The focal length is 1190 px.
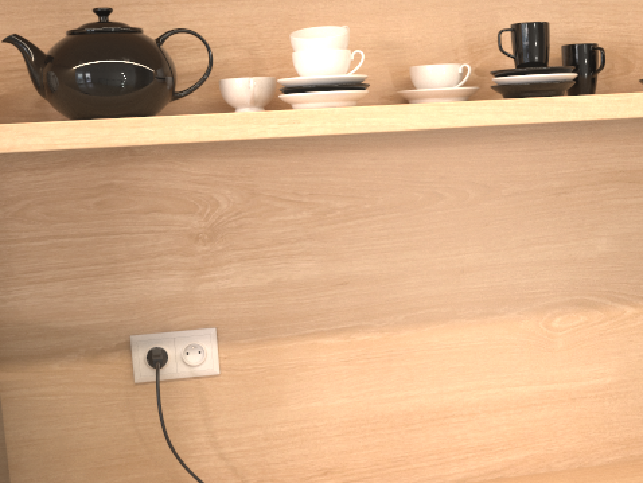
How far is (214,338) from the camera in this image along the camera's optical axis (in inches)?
83.3

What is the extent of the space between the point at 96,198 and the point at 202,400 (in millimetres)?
393

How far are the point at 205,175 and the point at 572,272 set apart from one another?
70 centimetres

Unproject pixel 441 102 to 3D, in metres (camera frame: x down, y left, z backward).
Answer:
(-0.22, -0.19, -1.89)

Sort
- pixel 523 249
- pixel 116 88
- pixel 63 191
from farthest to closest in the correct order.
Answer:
pixel 523 249
pixel 63 191
pixel 116 88

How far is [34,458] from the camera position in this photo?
2089 millimetres

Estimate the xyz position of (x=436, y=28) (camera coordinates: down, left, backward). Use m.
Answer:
(-0.38, -0.21, -2.14)

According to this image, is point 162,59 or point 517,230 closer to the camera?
point 162,59

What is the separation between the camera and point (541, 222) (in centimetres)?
220

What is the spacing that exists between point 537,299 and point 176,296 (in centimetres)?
66

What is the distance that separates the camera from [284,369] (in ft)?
7.04

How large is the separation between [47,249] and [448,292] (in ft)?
2.31

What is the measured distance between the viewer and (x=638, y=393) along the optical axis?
88.8 inches

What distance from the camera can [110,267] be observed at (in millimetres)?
2084

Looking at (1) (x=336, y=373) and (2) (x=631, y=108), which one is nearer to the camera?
(2) (x=631, y=108)

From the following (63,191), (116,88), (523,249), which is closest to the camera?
(116,88)

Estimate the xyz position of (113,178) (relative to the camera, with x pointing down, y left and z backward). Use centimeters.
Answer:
(-10, 35, -207)

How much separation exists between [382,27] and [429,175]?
27 centimetres

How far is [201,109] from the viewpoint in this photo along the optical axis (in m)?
2.09

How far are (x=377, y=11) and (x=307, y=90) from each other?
316mm

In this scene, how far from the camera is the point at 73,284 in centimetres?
208

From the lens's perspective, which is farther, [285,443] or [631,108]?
[285,443]

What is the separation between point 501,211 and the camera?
7.16 ft
